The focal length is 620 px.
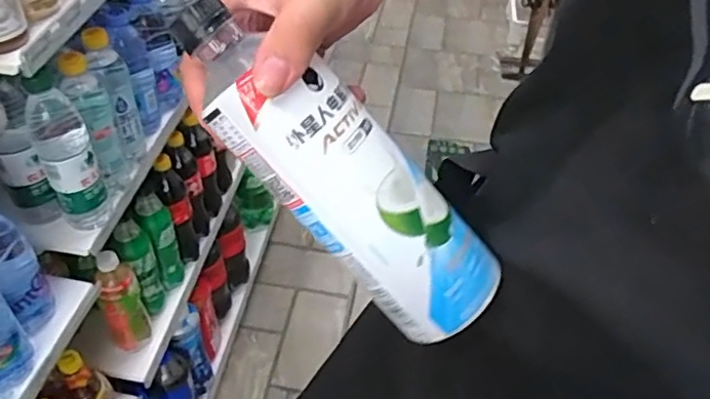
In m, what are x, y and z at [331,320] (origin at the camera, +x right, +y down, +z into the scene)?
(-0.063, 0.327, 1.678)

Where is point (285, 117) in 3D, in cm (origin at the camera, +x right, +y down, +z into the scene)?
(-3.3, -3.9, 29.3)

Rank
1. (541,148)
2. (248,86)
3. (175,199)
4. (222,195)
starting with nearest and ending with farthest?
(248,86)
(541,148)
(175,199)
(222,195)

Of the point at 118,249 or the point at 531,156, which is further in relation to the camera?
the point at 118,249

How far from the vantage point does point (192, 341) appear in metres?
1.24

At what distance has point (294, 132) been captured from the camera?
295 millimetres

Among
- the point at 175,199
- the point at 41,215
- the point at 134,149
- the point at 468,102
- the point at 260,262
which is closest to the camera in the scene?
the point at 41,215

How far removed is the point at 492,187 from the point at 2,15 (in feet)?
1.67

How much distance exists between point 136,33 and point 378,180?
0.74m

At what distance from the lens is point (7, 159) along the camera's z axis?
2.436 feet

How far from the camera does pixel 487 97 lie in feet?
8.04

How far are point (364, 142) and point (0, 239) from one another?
60.2 cm

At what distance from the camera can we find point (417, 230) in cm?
31.8

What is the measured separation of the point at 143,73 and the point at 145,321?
0.42m

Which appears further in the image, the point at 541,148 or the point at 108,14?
the point at 108,14

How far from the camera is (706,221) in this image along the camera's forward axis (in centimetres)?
24.4

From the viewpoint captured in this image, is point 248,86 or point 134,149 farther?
point 134,149

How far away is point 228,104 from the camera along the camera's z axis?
0.959 feet

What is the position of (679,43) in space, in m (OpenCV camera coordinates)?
(0.135, -0.065, 0.265)

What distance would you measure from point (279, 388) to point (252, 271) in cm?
32.1

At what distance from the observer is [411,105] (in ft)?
8.14

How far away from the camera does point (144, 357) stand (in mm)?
1028

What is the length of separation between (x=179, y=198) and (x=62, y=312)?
0.34 meters
